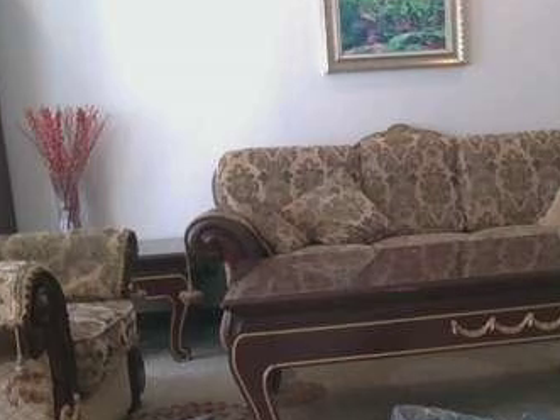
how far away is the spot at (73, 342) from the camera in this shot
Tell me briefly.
Around 1.77 m.
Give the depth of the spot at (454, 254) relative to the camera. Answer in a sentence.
It's about 2.23 m away.
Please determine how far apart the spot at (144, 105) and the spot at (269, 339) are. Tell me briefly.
Close to 2.35 m.
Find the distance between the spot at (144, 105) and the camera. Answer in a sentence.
I'd estimate 3.83 m.
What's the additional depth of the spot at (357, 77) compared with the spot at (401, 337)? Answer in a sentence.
It's 2.04 m farther away.
